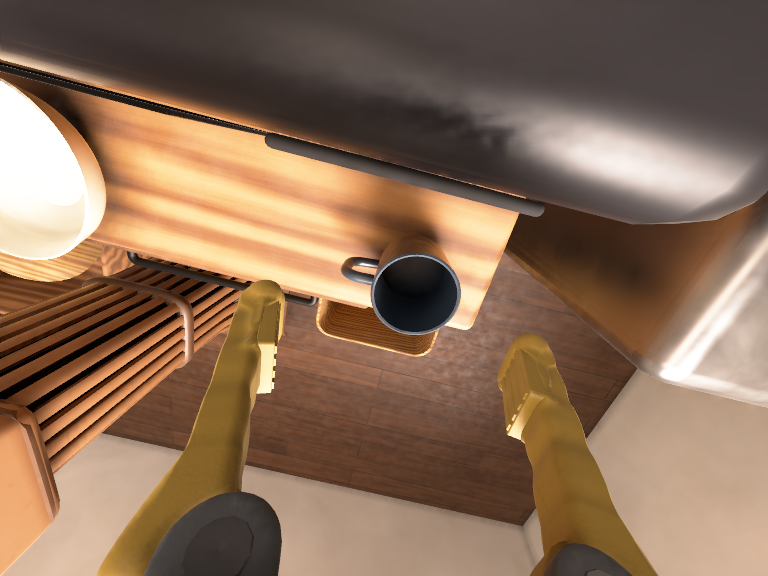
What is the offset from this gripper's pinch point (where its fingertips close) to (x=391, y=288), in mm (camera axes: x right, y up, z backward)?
(3, 20, -229)

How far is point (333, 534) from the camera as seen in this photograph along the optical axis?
159.1 centimetres

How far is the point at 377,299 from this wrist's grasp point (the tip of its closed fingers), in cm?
16.5

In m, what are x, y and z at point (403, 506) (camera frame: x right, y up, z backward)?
(0.121, -1.352, -1.808)

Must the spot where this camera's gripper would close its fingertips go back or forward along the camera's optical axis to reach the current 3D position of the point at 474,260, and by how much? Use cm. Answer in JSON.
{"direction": "forward", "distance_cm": 21.4}

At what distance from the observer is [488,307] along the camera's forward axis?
4.256 ft

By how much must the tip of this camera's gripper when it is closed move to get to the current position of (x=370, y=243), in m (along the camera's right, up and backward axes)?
(-0.022, 0.074, -0.214)

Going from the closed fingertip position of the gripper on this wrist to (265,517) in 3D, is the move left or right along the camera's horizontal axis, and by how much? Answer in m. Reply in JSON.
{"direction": "left", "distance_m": 0.026}

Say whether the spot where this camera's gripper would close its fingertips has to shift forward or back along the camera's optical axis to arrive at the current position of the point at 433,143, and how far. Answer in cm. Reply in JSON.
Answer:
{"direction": "back", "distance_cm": 7.4}

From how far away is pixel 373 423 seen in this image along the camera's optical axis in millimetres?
1608

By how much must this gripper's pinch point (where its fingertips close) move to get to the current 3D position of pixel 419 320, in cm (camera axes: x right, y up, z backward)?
(3.2, -1.4, -17.9)

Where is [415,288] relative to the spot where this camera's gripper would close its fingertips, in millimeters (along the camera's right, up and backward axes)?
(33, 20, -227)

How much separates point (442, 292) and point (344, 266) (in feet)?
0.38

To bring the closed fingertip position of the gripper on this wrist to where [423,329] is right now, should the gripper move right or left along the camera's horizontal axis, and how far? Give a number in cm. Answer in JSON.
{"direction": "right", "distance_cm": 3.4}

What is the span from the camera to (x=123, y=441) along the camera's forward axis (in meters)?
1.76

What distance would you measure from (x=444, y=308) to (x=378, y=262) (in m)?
0.09

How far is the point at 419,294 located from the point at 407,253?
0.362ft

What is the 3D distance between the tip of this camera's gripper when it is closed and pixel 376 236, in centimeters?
22.6

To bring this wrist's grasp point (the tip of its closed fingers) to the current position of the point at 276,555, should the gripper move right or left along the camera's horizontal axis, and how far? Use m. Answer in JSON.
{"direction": "left", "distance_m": 0.022}

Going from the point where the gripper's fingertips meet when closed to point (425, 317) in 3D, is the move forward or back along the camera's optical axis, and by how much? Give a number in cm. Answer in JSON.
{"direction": "forward", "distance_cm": 18.1}
